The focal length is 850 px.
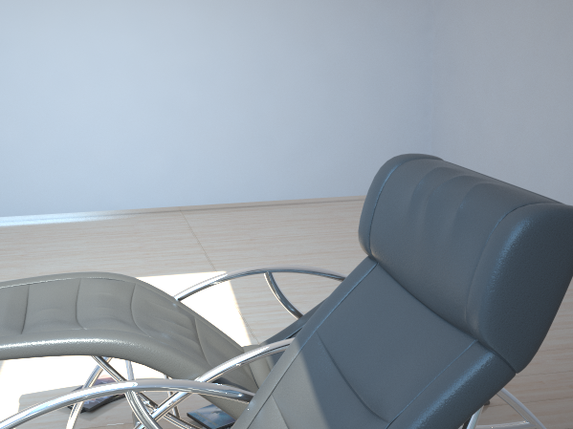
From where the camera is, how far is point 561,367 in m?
4.04

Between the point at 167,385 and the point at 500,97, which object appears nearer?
the point at 167,385

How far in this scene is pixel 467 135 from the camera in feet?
23.2

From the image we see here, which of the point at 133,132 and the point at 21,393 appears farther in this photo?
the point at 133,132

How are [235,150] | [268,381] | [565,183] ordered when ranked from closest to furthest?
1. [268,381]
2. [565,183]
3. [235,150]

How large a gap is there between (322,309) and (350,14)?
5.49 m

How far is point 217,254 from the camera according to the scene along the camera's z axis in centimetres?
597

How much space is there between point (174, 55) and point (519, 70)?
277 centimetres

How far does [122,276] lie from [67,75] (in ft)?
13.8

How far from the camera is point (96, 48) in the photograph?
689 cm

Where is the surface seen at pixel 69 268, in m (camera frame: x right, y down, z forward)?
(-1.46, 0.36, 5.65)

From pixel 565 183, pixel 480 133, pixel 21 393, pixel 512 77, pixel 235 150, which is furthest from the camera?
pixel 235 150

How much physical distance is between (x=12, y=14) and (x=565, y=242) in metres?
5.99

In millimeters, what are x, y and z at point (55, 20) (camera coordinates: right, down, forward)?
(-1874, -1580, 6760)

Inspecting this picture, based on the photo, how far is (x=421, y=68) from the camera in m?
7.62

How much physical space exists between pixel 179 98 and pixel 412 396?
571cm

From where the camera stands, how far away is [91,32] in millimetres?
6849

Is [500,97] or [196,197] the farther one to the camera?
[196,197]

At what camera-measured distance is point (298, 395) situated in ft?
6.97

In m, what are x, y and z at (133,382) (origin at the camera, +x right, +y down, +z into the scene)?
(-0.41, 0.45, 2.24)

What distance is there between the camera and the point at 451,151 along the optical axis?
7372mm

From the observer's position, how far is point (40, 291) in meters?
2.90

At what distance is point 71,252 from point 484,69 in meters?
3.46
